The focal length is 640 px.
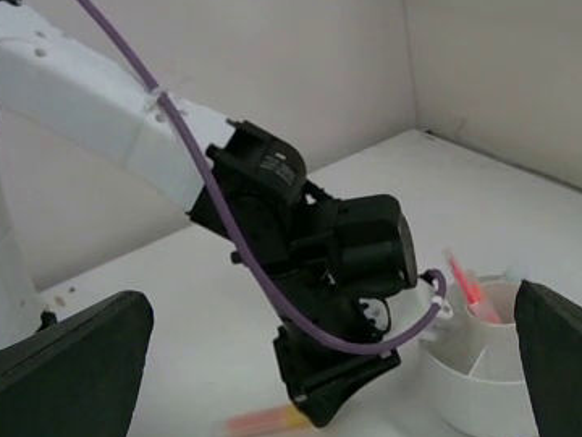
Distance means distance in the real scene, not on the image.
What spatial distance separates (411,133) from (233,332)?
1.849 ft

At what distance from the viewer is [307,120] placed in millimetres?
1076

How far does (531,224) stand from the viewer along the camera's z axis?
2.765ft

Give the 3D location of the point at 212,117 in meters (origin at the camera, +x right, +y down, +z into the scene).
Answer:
(-0.056, -0.073, 0.469)

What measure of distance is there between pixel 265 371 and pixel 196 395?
0.077m

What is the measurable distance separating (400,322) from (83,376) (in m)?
0.408

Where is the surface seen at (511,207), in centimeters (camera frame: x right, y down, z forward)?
(31.5, -1.5, 88.7)

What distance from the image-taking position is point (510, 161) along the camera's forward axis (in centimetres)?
102.1

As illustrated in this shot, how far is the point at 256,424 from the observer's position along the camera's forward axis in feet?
2.082

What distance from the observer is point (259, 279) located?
0.457m

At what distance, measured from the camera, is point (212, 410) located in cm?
66.5

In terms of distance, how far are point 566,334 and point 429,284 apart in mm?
425

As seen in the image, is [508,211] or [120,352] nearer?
[120,352]

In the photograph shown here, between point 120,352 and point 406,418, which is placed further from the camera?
point 406,418

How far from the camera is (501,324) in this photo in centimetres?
53.6

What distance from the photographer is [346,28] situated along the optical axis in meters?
1.057

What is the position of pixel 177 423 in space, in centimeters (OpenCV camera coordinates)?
(-11.4, 20.7, 65.9)

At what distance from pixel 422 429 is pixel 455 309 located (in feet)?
0.397

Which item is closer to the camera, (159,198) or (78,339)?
(78,339)

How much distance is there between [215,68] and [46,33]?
51.4 centimetres

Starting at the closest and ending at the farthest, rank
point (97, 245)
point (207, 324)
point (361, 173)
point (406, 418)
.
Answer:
point (406, 418)
point (207, 324)
point (97, 245)
point (361, 173)

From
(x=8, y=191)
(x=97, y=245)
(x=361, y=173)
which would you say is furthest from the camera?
(x=361, y=173)

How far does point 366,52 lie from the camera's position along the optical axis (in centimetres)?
109.4
